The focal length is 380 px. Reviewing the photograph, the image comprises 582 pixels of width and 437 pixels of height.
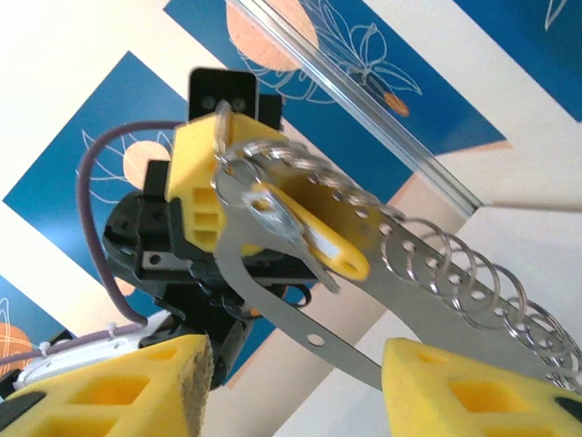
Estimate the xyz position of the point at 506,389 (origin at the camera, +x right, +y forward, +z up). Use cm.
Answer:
(3.9, 6.7, -3.1)

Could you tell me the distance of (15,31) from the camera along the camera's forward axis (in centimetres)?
77.4

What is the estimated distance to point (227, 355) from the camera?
0.29m

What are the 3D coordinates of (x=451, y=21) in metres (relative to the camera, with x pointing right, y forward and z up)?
(0.177, 0.412, 0.216)

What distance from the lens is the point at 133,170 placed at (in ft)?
2.62

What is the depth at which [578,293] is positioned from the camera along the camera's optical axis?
406 millimetres

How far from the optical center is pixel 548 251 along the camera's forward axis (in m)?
0.49

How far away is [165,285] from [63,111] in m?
0.68

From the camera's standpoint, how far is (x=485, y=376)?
0.07m

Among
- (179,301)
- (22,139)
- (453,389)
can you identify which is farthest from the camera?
(22,139)

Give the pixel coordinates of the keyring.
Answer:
(238, 172)

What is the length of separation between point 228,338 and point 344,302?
0.57 metres

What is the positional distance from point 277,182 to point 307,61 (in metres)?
0.71

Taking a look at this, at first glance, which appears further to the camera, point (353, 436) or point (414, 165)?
point (414, 165)

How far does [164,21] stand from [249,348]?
71.5 cm

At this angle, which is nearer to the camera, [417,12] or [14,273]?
[417,12]

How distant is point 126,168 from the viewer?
2.614 feet

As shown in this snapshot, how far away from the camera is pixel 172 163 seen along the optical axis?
0.15 metres
